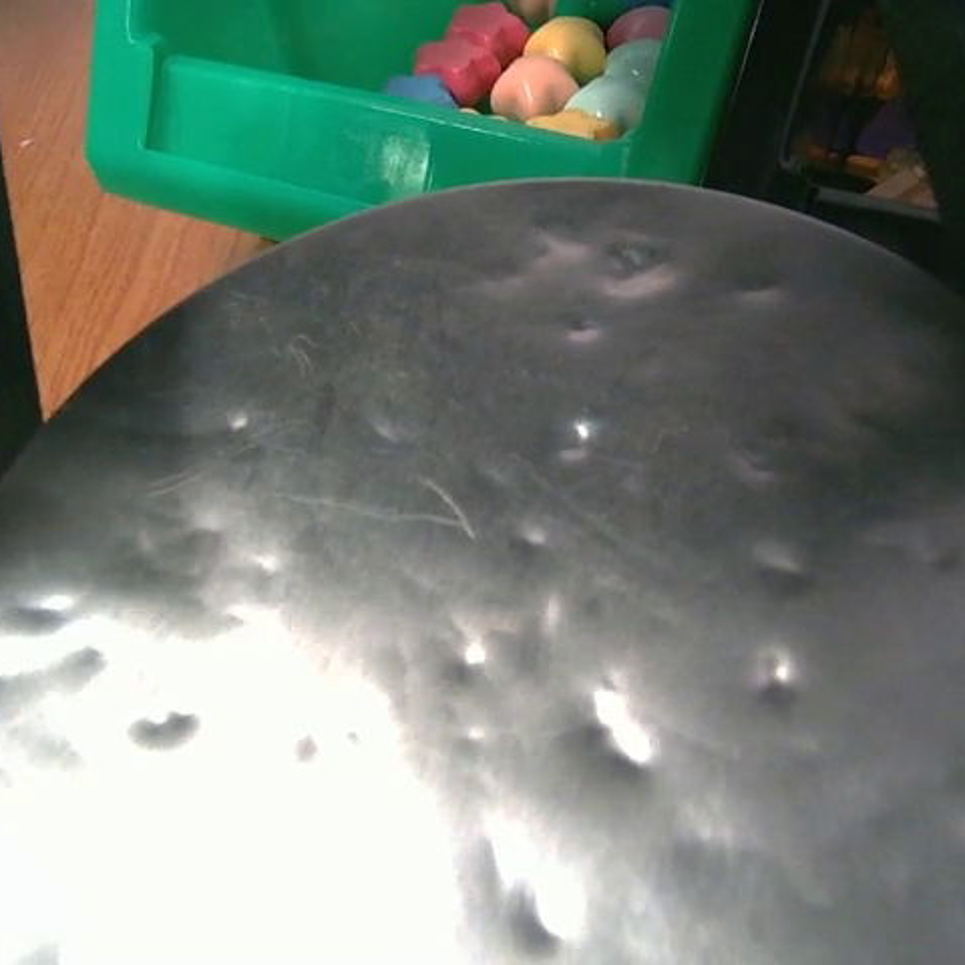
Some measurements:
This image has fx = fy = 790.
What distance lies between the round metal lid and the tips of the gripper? approximately 0.051 m
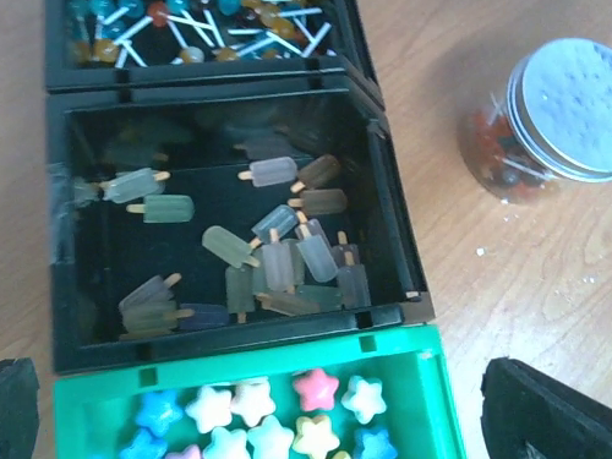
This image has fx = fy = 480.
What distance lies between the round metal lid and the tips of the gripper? approximately 0.267 m
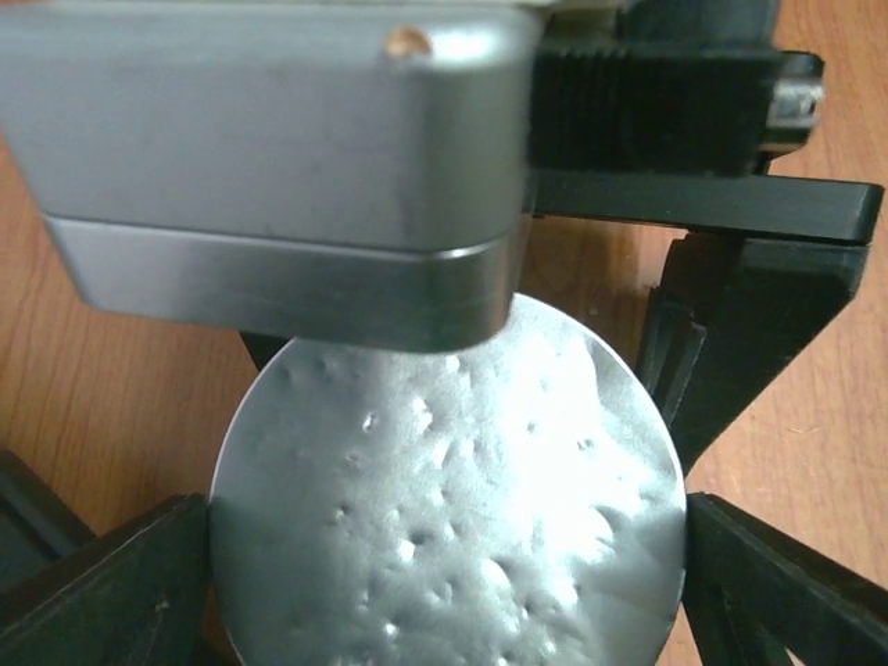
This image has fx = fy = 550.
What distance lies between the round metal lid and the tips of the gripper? approximately 0.007 m
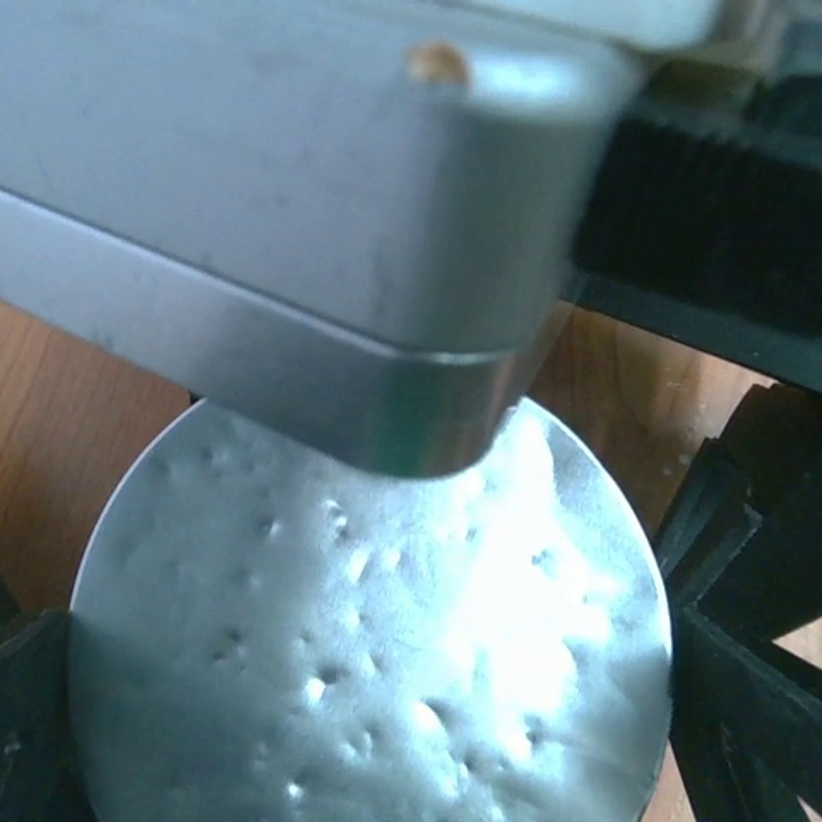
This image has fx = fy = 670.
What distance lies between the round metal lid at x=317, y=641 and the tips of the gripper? approximately 0.009 m
